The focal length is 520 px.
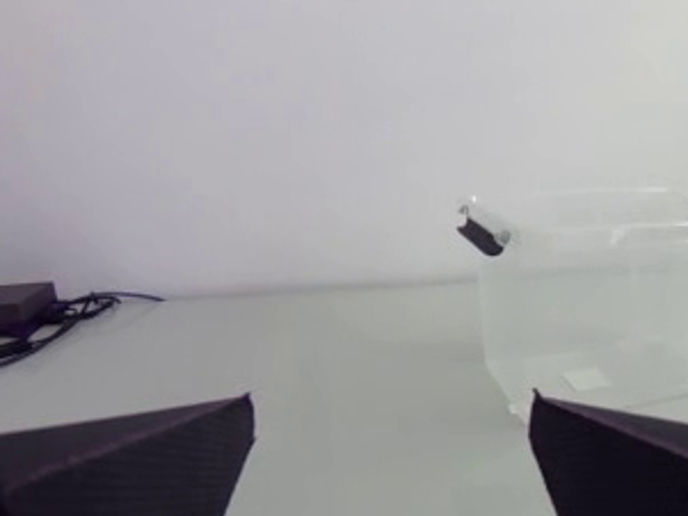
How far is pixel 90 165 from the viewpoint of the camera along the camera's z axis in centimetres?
78.2

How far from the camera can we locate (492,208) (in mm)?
512

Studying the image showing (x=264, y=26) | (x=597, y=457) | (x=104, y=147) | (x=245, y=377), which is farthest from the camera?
(x=104, y=147)

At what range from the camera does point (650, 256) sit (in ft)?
1.149

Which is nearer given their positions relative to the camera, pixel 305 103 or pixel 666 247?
pixel 666 247

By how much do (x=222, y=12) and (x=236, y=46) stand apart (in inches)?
2.40

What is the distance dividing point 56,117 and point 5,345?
15.02 inches

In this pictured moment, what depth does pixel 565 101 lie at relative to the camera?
0.736 metres

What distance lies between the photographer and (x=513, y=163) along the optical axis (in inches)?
30.12

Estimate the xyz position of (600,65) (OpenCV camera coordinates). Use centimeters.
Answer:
(40.3, -31.5, 71.7)

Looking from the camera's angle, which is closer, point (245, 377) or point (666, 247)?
point (666, 247)

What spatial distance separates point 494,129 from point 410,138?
132mm

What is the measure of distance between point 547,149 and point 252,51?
1.573 ft

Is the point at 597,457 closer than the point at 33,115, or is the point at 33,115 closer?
the point at 597,457

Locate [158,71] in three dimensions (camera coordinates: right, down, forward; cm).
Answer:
(-29.4, -29.1, 74.1)

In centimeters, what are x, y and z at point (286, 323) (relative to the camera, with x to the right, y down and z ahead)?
(-7.8, 8.8, 69.5)

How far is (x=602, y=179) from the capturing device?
766 millimetres

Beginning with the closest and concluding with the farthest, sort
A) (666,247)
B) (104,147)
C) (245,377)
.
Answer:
(666,247) < (245,377) < (104,147)

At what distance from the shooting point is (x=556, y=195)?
1.684 ft

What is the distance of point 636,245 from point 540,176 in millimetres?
456

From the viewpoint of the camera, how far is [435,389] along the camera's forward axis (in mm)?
491

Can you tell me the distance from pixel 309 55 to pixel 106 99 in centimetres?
33.7

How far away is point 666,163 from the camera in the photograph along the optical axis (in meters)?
0.754
